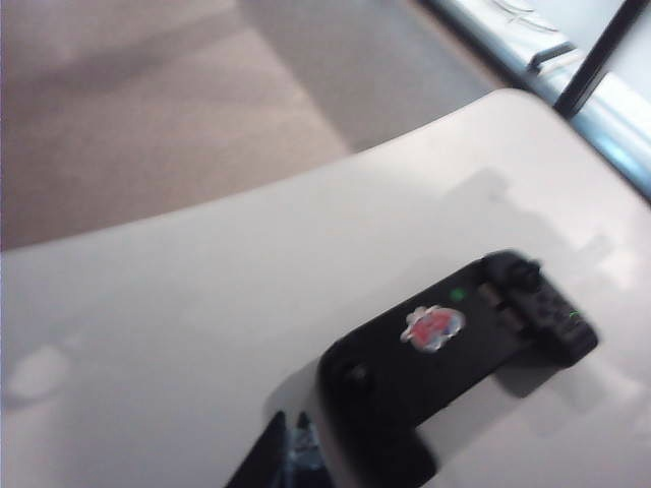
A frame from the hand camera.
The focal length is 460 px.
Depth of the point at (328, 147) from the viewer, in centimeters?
Roughly 144.8 centimeters.
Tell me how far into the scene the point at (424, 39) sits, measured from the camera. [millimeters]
Roughly 1815 millimeters.
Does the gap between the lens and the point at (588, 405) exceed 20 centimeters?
Yes.
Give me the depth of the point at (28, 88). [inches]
Roughly 55.5 inches.
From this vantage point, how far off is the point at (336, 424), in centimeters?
Roughly 33.0 centimeters.
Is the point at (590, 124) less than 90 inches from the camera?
Yes.
